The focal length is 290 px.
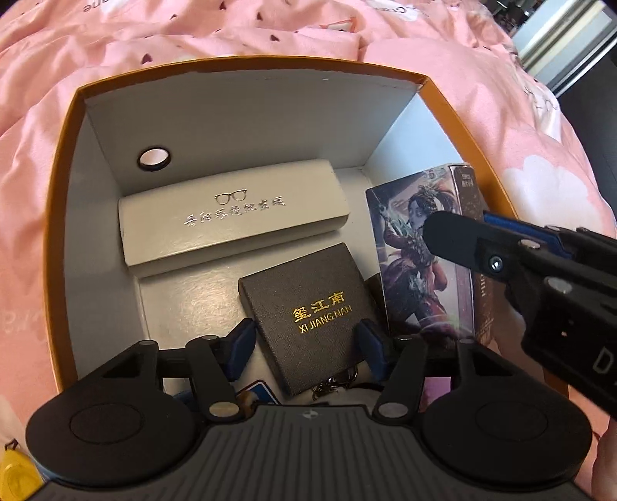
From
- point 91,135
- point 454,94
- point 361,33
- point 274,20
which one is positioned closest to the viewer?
point 91,135

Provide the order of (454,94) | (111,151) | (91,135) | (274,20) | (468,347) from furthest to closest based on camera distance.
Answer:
(274,20)
(454,94)
(111,151)
(91,135)
(468,347)

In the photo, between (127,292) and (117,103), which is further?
(127,292)

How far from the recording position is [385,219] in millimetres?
142

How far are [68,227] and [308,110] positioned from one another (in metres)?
0.15

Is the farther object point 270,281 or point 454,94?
point 454,94

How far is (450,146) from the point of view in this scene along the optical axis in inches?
6.44

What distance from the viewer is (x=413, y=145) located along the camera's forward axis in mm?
196

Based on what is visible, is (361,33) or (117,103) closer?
(117,103)

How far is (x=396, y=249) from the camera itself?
13.9 centimetres

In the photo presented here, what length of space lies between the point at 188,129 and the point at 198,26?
9.25 inches

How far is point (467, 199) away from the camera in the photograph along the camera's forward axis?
108 mm

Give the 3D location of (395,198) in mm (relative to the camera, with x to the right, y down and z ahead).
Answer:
(42, -29, 134)

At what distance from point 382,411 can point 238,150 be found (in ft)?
0.58

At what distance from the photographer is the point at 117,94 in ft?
0.32

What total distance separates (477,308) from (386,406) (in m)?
0.07

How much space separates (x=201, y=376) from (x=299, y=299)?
0.267 ft

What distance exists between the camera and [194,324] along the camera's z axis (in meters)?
0.18

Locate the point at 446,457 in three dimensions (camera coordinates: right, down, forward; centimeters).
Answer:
(2.7, 3.9, 4.2)

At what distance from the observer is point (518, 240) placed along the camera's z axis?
75mm

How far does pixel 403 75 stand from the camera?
155mm

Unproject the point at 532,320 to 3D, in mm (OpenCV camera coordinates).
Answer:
(59, 17, 58)

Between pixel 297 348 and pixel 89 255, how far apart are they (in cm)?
11.0
